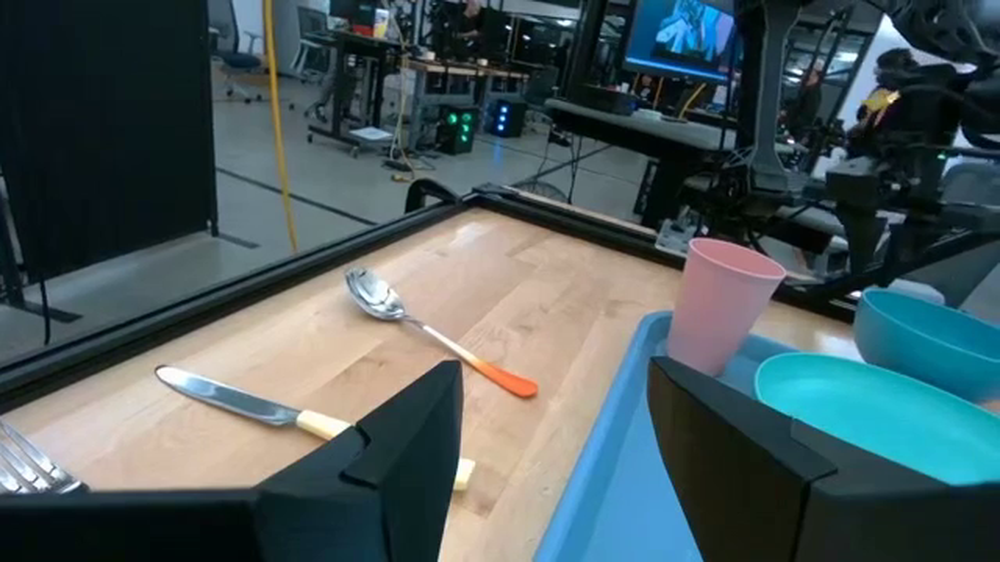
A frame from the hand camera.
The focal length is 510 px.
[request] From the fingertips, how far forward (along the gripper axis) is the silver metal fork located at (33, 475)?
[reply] 9.2cm forward.
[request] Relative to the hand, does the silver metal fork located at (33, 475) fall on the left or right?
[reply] Left, judging by the image.
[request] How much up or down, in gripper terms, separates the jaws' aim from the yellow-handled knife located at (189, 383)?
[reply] The yellow-handled knife located at (189, 383) is 10.6cm down.
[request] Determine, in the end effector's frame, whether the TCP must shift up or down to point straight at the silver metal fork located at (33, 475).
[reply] It's down in the gripper's frame.
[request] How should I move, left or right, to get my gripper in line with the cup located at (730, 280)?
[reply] Right, as far as I can tell.
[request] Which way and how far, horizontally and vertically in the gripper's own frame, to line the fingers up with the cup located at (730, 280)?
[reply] Shift 17.3cm right and 8.0cm down.
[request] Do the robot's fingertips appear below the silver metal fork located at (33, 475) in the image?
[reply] No.
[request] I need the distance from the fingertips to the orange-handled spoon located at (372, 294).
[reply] roughly 35.2cm
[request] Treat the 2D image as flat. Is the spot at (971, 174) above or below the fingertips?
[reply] In the 2D image, the spot at (971, 174) is above the fingertips.
